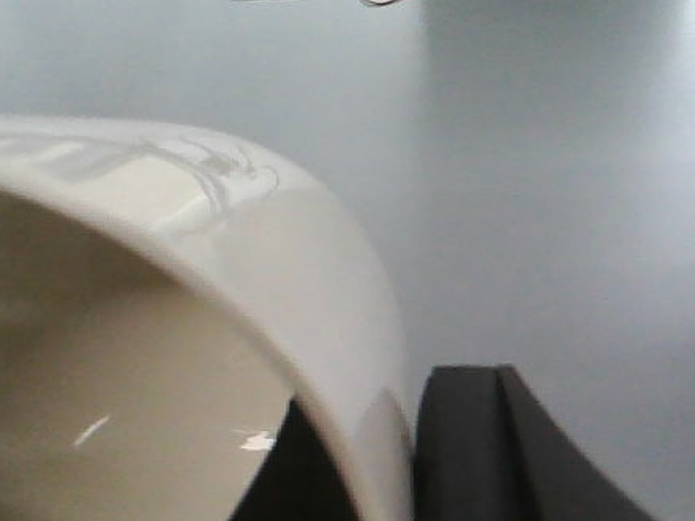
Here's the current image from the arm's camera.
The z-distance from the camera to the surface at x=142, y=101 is 213.2 centimetres.
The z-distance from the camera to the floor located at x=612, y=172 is 166.3 centimetres.
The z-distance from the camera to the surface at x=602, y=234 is 153.5 centimetres.
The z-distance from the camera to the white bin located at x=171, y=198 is 10.3 centimetres.
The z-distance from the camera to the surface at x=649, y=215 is 155.2 centimetres.
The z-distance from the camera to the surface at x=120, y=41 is 241.2 centimetres.
